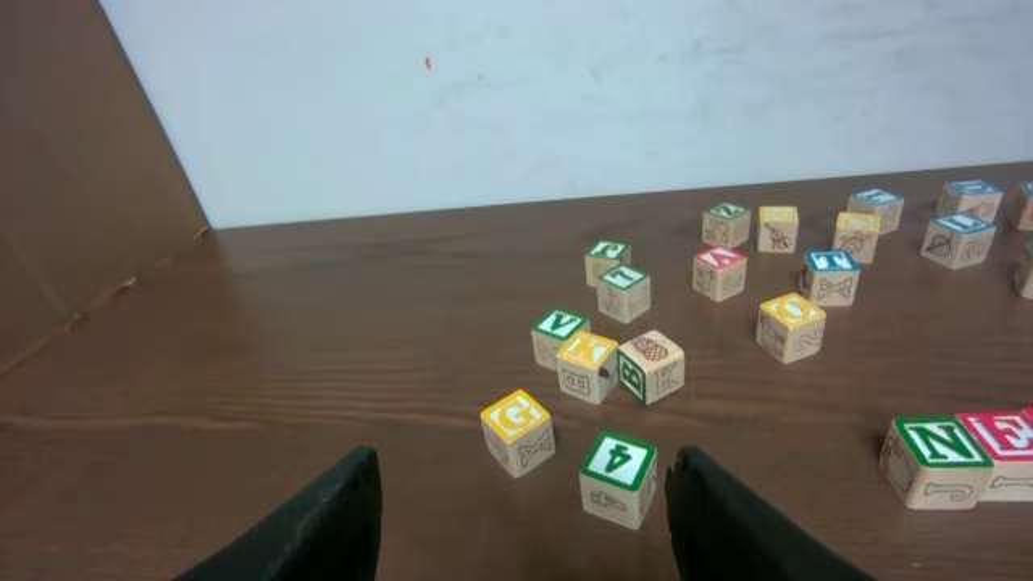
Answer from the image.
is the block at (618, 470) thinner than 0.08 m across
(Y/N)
Y

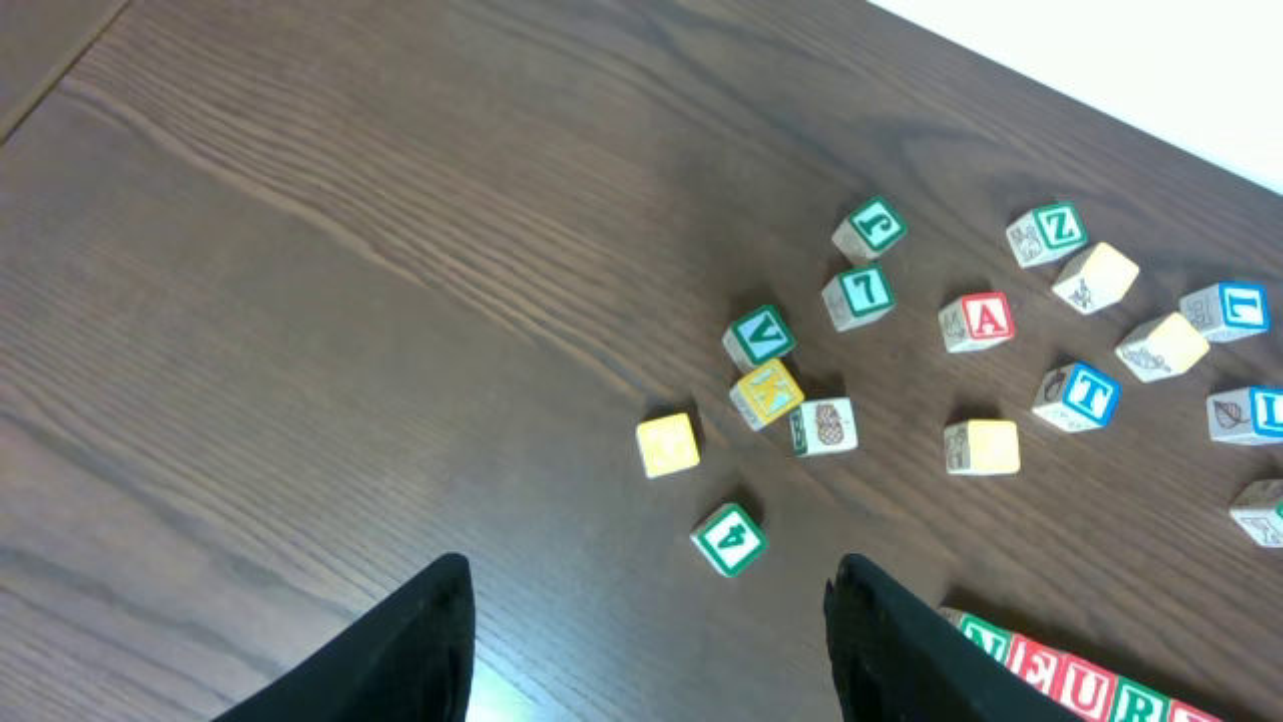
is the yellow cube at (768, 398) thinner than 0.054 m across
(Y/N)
Y

